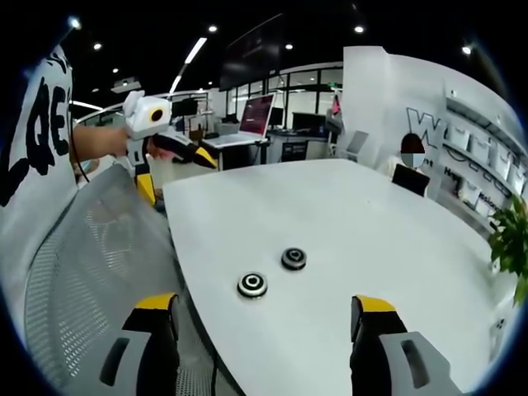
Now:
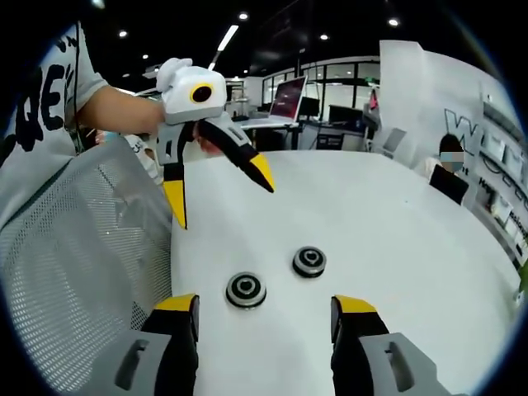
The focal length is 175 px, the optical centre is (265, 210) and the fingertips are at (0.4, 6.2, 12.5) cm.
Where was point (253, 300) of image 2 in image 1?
[259, 291]
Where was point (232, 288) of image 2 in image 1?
[242, 283]
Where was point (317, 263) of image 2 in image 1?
[299, 259]
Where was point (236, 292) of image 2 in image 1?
[246, 286]
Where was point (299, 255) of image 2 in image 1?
[286, 254]
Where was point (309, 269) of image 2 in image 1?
[295, 263]
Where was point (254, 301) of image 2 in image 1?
[260, 292]
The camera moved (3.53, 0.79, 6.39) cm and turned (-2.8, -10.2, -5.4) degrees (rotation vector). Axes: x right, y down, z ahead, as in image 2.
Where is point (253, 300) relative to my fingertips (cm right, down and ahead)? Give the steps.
In image 1: (259, 291)
Lens distortion: small
With the camera's turn undone = (259, 291) rotated by (2.8, 10.2, 5.4) degrees = (283, 282)
Shift in x = 283 - 253 = 30 px
Pixels from centre = 283 - 265 = 18 px
Depth = (focal length * move right - pixels from centre * move ahead) / shift = (175 * 3.53 - 18 * 6.39) / 30 = (617.75 - 115.02) / 30 = 502.73 / 30 = 16.8 cm
Right of the camera: about -1.3 cm
Down from the camera: about 9.5 cm
From the fingertips = (right, down, depth) - fingertips = (-1.3, 9.5, 16.8) - (0.4, 6.2, 12.5) = (-1.7, 3.3, 4.3) cm
Between the fingers? no
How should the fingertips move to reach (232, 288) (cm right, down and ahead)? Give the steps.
In image 1: (242, 283)
Lens distortion: small
With the camera's turn undone = (242, 283) rotated by (2.8, 10.2, 5.4) degrees = (267, 271)
Shift in x = 267 - 232 = 35 px
Pixels from centre = 267 - 265 = 2 px
Depth = (focal length * move right - pixels from centre * move ahead) / shift = (175 * 3.53 - 2 * 6.39) / 35 = (617.75 - 12.78) / 35 = 604.97 / 35 = 17.3 cm
Right of the camera: about -3.6 cm
Down from the camera: about 8.3 cm
From the fingertips = (right, down, depth) - fingertips = (-3.6, 8.3, 17.3) - (0.4, 6.2, 12.5) = (-4.0, 2.1, 4.8) cm
Between the fingers? no
